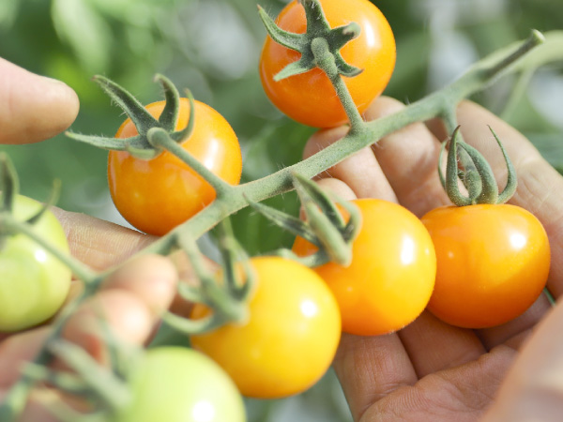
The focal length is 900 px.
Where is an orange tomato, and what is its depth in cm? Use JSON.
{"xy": [278, 332], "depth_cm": 15.0}
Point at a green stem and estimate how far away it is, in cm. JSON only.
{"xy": [353, 144], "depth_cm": 18.8}
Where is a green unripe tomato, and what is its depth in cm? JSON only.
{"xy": [8, 274], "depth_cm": 15.6}
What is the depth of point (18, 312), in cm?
16.0
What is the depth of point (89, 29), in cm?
23.8
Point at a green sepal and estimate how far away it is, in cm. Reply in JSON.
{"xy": [144, 120], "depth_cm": 17.9}
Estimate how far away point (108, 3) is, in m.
0.237
